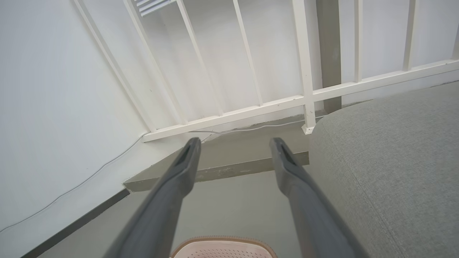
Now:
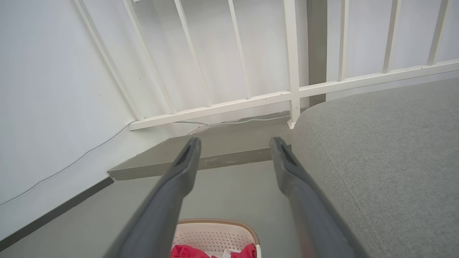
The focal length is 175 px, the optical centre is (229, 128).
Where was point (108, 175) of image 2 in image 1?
[124, 186]
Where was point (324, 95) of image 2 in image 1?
[340, 98]
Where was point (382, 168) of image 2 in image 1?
[417, 189]
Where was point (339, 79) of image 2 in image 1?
[356, 80]
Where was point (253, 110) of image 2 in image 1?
[265, 115]
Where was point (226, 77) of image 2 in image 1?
[235, 84]
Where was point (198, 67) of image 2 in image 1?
[207, 77]
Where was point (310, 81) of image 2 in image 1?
[323, 84]
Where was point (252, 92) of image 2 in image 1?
[264, 97]
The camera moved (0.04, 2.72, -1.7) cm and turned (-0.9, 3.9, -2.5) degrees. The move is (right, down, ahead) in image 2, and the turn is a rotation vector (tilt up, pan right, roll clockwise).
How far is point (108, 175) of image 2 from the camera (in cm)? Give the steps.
Same point in image 1: (124, 186)
Lens distortion: small
With the camera's turn undone = (124, 186) rotated by (0.9, -3.9, 2.5) degrees = (105, 180)
Disparity in y = 180 - 175 = 5 px, too small to triangulate
Depth by eye ≈ 94.0 cm
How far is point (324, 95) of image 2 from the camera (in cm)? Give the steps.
Same point in image 1: (340, 98)
Lens distortion: small
With the camera's turn undone = (340, 98) rotated by (0.9, -3.9, 2.5) degrees = (325, 101)
Disparity in y = 101 - 95 = 6 px, too small to triangulate
Depth by eye ≈ 96.6 cm
